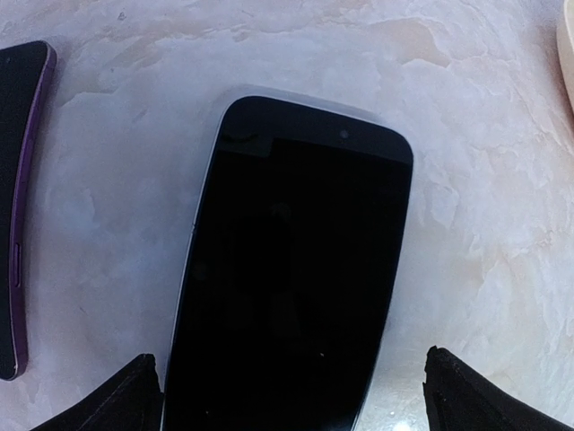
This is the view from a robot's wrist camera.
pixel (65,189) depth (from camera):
0.10 meters
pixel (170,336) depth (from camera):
0.10 meters
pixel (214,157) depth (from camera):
0.10 meters
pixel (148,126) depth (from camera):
0.11 meters
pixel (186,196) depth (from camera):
0.11 meters
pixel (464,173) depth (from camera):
0.12 meters
